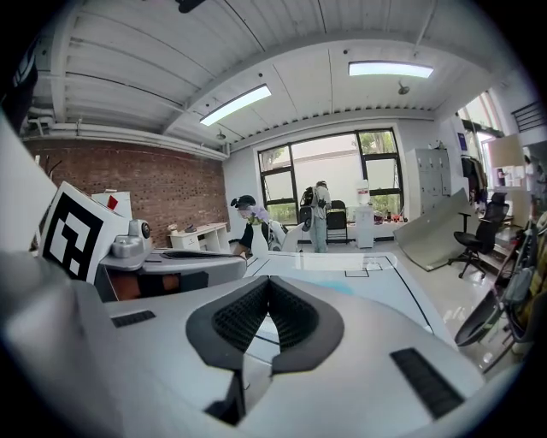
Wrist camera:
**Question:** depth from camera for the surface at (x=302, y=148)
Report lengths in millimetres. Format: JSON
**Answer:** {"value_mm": 3072}

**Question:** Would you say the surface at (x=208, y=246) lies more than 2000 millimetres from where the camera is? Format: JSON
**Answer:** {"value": true}

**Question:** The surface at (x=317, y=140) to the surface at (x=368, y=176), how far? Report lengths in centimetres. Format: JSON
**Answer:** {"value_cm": 152.2}

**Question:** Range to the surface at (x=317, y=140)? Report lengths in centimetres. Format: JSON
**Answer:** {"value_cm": 289.5}

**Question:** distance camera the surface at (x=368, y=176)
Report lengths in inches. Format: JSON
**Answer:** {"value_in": 100.0}

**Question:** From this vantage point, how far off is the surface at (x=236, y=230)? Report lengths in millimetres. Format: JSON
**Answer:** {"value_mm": 3767}

